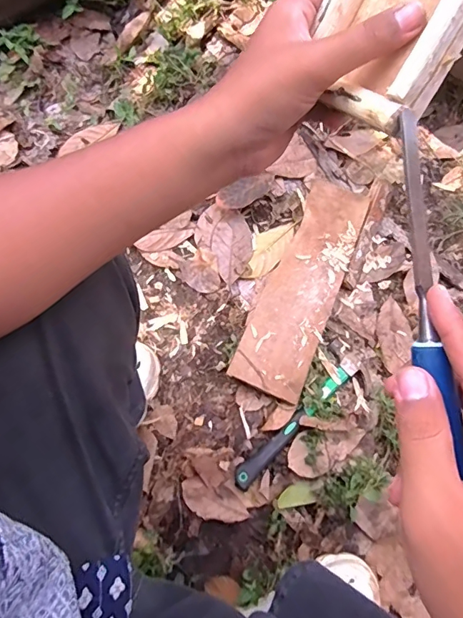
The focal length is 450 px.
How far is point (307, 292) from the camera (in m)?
0.760
